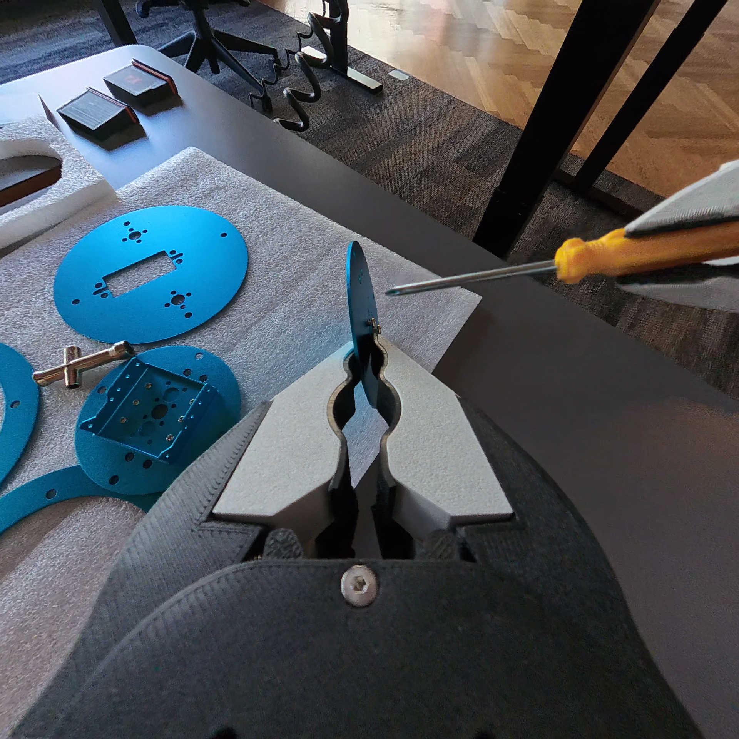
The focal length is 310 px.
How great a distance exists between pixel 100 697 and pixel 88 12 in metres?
3.350

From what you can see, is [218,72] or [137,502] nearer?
[137,502]

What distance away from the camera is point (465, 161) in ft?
4.785

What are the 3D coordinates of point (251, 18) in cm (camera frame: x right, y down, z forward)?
(-74.9, -221.9, 196.1)

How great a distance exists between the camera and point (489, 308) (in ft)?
0.697

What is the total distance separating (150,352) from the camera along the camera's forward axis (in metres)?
0.177

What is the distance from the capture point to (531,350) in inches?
7.85

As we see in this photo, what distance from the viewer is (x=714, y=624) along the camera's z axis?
5.53 inches

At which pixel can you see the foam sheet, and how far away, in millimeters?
(288, 280), 211 millimeters

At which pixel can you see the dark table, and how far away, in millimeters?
(580, 440), 175 millimeters

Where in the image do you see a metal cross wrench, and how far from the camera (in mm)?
(84, 366), 170 mm

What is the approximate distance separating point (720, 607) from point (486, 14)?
3.465 meters

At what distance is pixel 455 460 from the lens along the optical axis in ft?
0.251

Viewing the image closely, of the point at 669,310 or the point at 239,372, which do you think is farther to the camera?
the point at 669,310

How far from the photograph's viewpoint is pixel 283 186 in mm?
255

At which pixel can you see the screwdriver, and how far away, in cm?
(599, 258), 12.2 cm

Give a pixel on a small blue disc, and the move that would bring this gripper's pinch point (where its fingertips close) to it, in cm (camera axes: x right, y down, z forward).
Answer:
(361,296), offset (-0.3, -1.7, -2.1)

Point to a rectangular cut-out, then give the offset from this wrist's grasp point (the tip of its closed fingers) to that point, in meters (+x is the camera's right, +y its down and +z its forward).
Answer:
(152, 276), offset (-0.144, -0.048, 0.053)

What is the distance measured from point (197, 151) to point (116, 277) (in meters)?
0.140

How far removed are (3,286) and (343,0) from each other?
2110 millimetres

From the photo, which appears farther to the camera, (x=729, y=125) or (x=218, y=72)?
(x=729, y=125)

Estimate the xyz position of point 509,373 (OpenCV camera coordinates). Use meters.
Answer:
(0.087, 0.003, 0.191)

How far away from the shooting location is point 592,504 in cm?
16.1
